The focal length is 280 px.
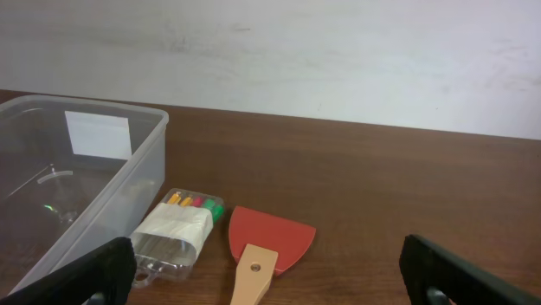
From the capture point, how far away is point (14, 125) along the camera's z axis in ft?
1.070

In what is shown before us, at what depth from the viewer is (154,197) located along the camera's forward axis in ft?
1.167

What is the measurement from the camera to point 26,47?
559 millimetres

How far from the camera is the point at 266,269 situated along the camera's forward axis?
0.269m

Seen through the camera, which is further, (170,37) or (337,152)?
(170,37)

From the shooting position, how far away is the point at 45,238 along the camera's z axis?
0.288 m

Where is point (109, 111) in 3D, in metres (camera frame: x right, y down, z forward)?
(-0.202, -0.052, 0.350)

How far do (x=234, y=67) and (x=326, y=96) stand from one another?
0.687ft

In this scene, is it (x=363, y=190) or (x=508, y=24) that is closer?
(x=363, y=190)

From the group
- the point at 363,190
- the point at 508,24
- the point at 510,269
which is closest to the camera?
the point at 510,269

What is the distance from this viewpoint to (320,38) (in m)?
0.559

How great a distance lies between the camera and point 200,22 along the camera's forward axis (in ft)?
1.778

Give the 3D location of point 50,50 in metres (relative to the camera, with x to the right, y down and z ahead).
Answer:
(-0.447, -0.207, 0.564)

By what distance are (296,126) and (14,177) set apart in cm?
45.3

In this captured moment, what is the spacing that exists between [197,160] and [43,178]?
20.0 centimetres

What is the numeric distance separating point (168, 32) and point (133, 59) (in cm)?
9.5

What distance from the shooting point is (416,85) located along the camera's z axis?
0.608 meters
